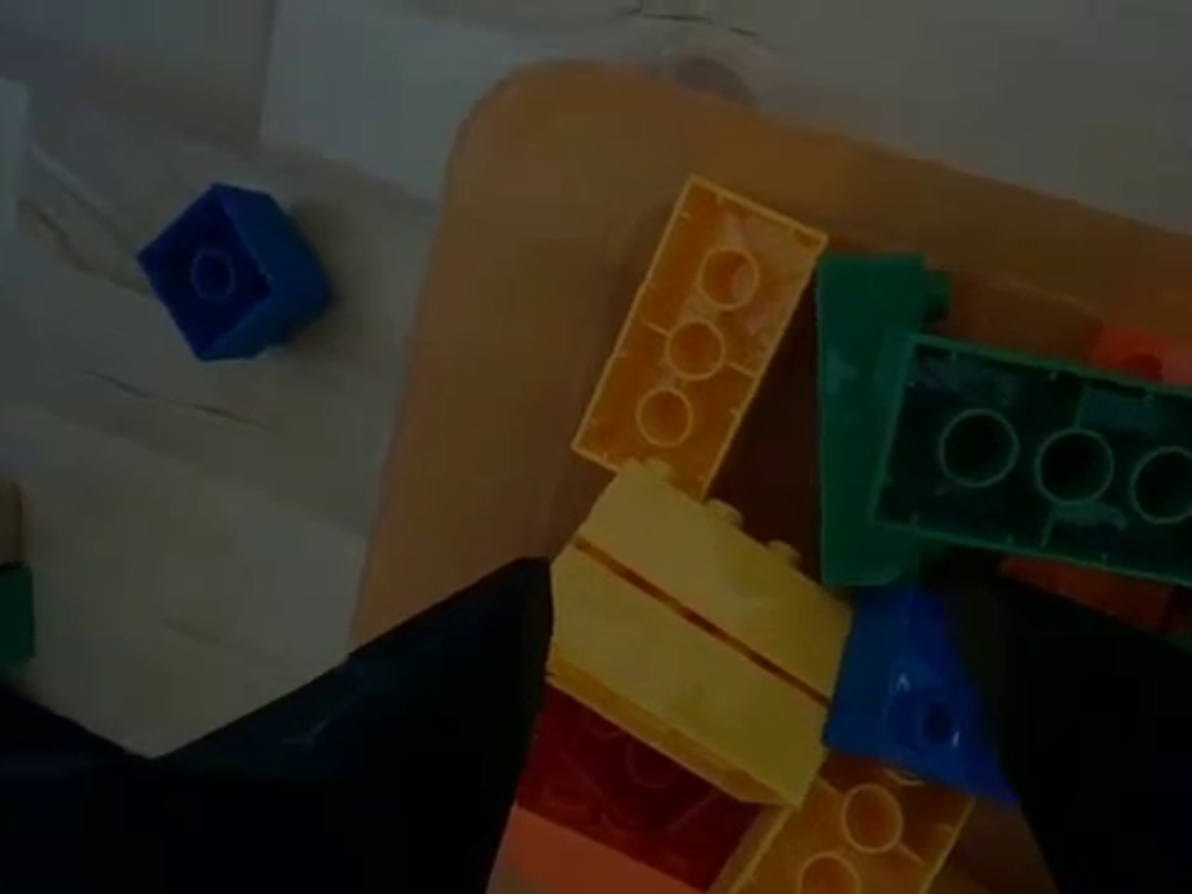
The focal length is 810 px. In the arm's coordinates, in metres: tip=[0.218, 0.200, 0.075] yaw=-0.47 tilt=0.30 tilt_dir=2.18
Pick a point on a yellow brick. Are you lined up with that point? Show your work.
Yellow brick: at (694, 632)
Going straight down, the gripper lands at: (810, 490)
Offset right in the image: about -0.020 m
Offset up in the image: about -0.027 m
Image right, in the arm's axes = (cos(yaw), sin(yaw)) = (cos(-0.47), sin(-0.47)) = (0.892, -0.453)
Image up, in the arm's axes = (-sin(yaw), cos(yaw)) = (0.453, 0.892)
Move = offset right * image right + offset up * image up = -0.020 * (0.892, -0.453) + (-0.027) * (0.453, 0.892) = (-0.030, -0.015) m
New position = tip + move = (0.218, 0.200) + (-0.030, -0.015) = (0.188, 0.185) m
Length of the move = sqrt((-0.030)^2 + (-0.015)^2) = 0.034 m
Lined up (within 0.02 m)? 0.034 >= 0.02, so no
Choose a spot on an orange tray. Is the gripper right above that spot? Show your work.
Orange tray: at (510, 299)
Going straight down, the gripper lands at: (810, 490)
Offset right in the image: about -0.080 m
Offset up in the image: about 0.034 m
Image right, in the arm's axes = (cos(yaw), sin(yaw)) = (cos(-0.47), sin(-0.47)) = (0.892, -0.453)
Image up, in the arm's axes = (-sin(yaw), cos(yaw)) = (0.453, 0.892)
Move = offset right * image right + offset up * image up = -0.080 * (0.892, -0.453) + 0.034 * (0.453, 0.892) = (-0.056, 0.067) m
New position = tip + move = (0.218, 0.200) + (-0.056, 0.067) = (0.162, 0.267) m
Length of the move = sqrt((-0.056)^2 + 0.067^2) = 0.087 m
Lined up (within 0.02 m)? 0.087 >= 0.02, so no
